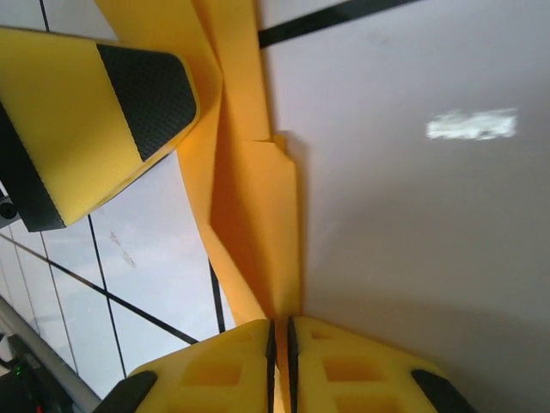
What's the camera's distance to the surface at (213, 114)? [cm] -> ~9.0 centimetres
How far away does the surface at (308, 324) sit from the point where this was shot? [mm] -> ~83 millimetres
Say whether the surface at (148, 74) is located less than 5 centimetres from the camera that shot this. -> no
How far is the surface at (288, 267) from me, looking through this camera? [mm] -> ~89 millimetres
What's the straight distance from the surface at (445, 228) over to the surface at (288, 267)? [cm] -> ~4.0 centimetres
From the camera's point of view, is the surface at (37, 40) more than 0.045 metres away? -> yes
